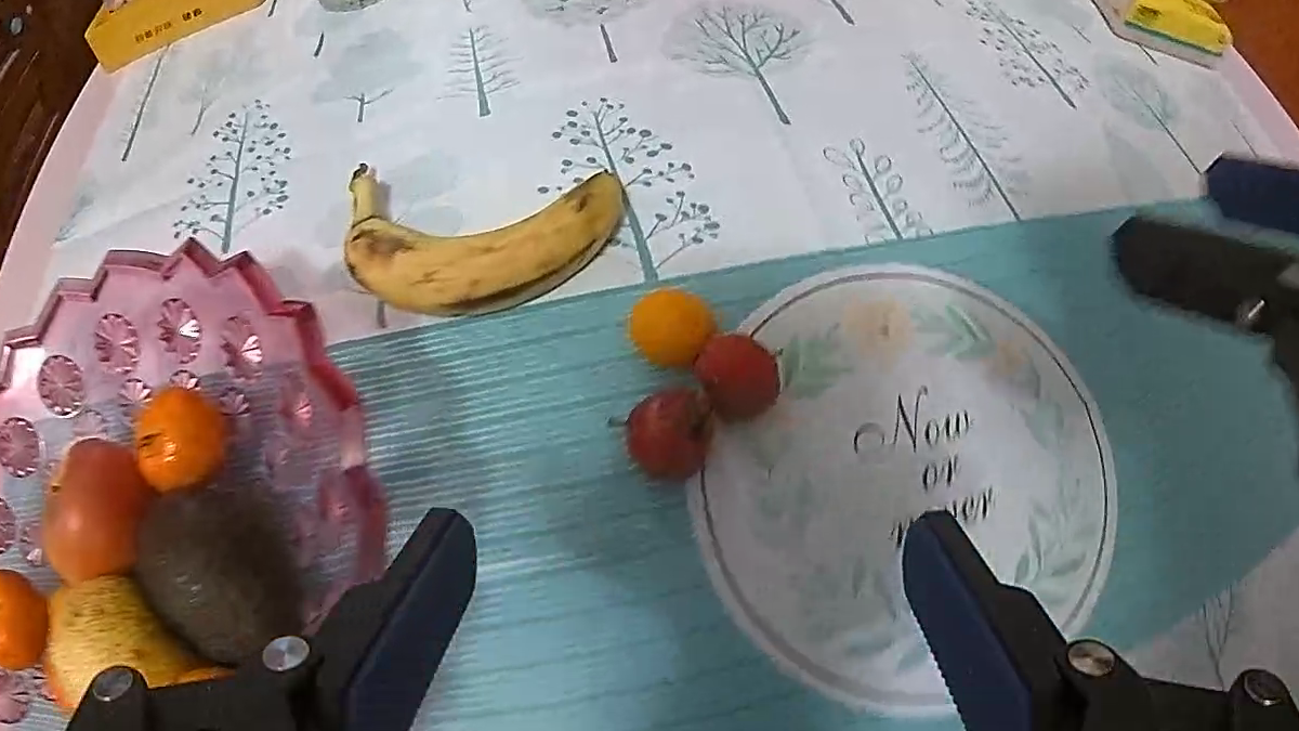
<question>Would the speckled banana at pixel 481,258 have a bigger row number than the dark avocado at pixel 221,572 in an image array where row 0 is the top?
a. no b. yes</question>
<answer>a.</answer>
<question>If you had to point to where the dark avocado at pixel 221,572 isn't, would you point left or right of centre?
a. left b. right</question>
<answer>b.</answer>
<question>Considering only the speckled banana at pixel 481,258 and the dark avocado at pixel 221,572, is the dark avocado at pixel 221,572 in the foreground or the background?
a. the foreground b. the background</question>
<answer>a.</answer>
<question>Between the small orange at pixel 672,325 and the dark avocado at pixel 221,572, which would min() with key set to pixel x return, the dark avocado at pixel 221,572 or the small orange at pixel 672,325?
a. the dark avocado b. the small orange</question>
<answer>a.</answer>
